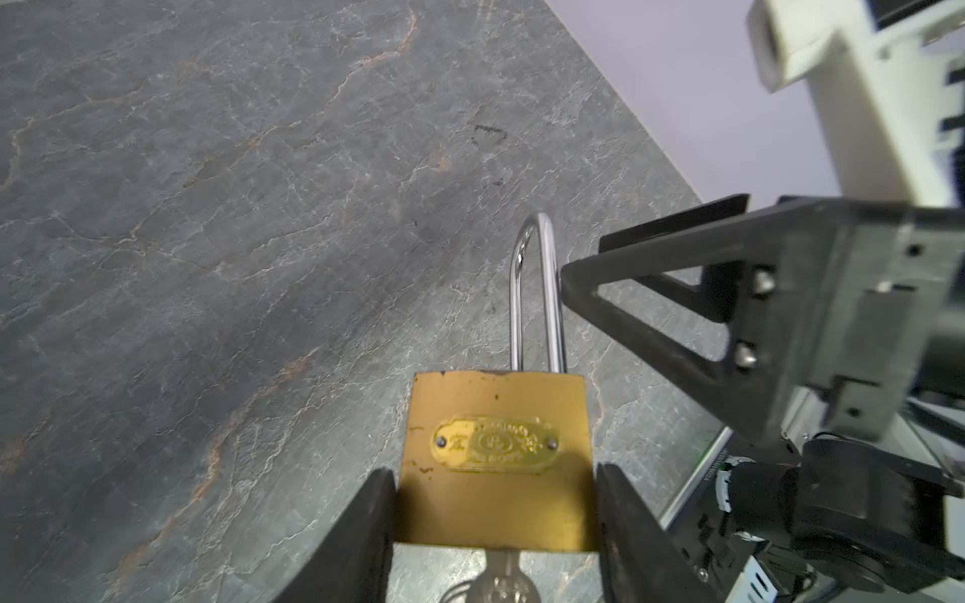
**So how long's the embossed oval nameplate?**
~3.4cm

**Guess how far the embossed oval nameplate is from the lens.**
~8.5cm

